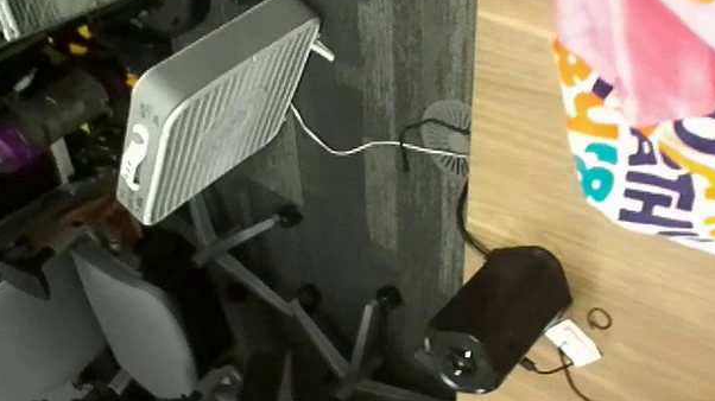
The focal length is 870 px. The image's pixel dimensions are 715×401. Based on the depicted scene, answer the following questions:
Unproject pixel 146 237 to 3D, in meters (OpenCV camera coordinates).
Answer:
(-0.692, 0.126, 2.864)

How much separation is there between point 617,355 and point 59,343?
81.54 inches

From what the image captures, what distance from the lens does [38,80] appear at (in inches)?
104.09

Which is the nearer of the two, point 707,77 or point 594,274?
point 707,77

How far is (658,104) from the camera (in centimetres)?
43.9

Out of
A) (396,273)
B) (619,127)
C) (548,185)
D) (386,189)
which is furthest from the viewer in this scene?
(396,273)

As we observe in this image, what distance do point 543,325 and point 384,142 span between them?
4.227 feet

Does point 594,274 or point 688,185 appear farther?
point 594,274

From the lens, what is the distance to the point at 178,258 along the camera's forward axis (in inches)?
114.79

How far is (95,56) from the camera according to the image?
8.915ft

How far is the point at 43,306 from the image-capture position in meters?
2.608

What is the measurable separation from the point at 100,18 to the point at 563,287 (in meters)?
1.966

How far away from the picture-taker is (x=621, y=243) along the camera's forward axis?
3.171 ft

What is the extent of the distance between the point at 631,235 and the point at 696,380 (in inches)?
8.04

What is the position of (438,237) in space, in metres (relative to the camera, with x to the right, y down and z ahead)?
(0.220, 0.103, 2.351)

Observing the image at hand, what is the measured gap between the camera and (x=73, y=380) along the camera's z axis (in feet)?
9.921

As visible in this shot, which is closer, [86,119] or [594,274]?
[594,274]

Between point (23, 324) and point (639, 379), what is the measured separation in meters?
2.045

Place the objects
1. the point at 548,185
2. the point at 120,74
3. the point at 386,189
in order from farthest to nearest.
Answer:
the point at 120,74 → the point at 386,189 → the point at 548,185

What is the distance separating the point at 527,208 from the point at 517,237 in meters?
0.054

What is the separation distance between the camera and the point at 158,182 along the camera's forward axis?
2.064m

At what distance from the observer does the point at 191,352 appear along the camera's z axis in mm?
2519

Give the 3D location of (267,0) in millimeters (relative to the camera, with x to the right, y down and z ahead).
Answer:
(-218, -485, 2165)
